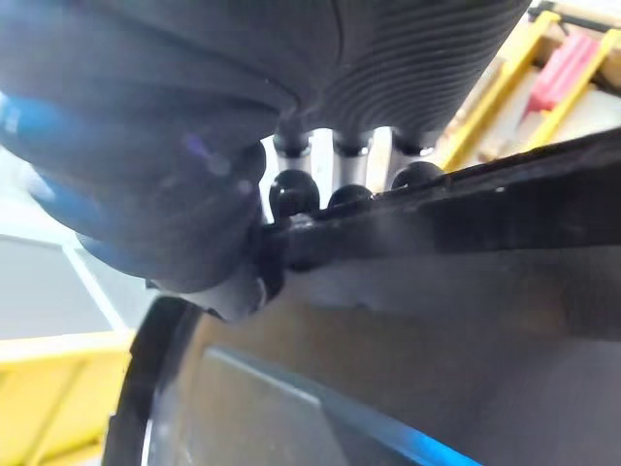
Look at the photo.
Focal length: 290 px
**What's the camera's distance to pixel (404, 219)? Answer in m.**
0.073m

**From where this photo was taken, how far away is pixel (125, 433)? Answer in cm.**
15.5cm

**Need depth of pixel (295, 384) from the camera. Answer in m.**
0.092m

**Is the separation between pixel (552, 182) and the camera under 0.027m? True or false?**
False

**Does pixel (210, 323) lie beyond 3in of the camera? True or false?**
True

